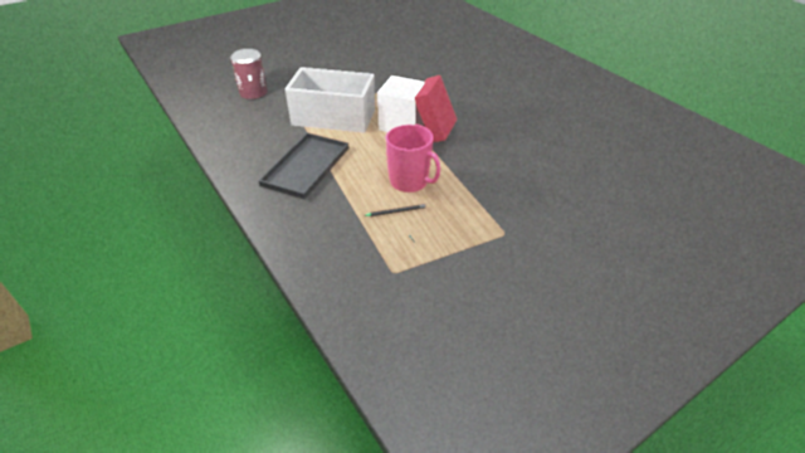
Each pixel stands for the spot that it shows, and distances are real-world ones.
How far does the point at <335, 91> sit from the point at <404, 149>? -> 13 inches
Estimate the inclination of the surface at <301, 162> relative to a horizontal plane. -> 0 deg
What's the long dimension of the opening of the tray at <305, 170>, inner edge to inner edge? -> 8 inches
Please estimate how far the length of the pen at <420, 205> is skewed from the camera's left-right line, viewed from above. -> 13 deg
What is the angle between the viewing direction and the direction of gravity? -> 47 deg
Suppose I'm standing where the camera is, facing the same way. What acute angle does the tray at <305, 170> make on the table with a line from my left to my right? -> 67 deg
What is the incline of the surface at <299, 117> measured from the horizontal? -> 90 deg
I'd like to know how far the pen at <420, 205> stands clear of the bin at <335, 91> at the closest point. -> 12 inches
